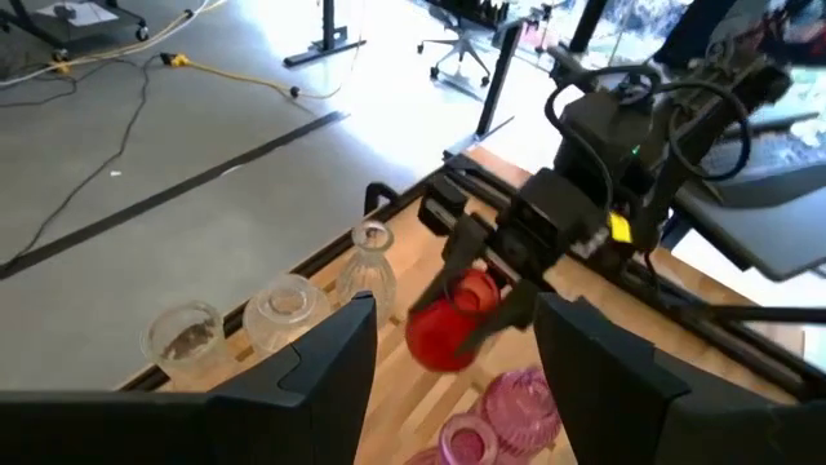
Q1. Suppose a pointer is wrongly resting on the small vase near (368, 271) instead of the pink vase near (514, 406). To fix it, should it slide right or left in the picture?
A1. right

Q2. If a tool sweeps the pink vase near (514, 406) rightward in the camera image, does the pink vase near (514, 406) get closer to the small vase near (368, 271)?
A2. no

